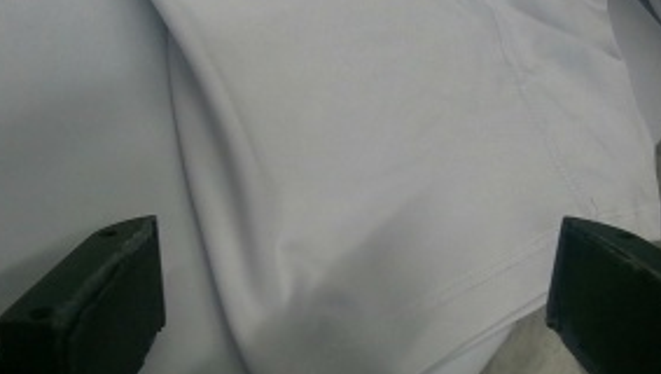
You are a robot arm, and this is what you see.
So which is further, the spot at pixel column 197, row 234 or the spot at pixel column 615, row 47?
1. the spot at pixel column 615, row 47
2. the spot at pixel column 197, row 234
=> 1. the spot at pixel column 615, row 47
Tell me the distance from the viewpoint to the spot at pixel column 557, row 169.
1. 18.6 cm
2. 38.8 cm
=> 1. 18.6 cm
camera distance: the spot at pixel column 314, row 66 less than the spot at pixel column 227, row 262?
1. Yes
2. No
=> 2. No
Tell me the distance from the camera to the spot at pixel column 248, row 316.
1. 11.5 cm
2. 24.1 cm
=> 1. 11.5 cm
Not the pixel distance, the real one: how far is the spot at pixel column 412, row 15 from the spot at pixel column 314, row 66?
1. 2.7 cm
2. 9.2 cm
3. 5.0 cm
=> 3. 5.0 cm
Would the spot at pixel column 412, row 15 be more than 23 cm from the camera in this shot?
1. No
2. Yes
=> 1. No
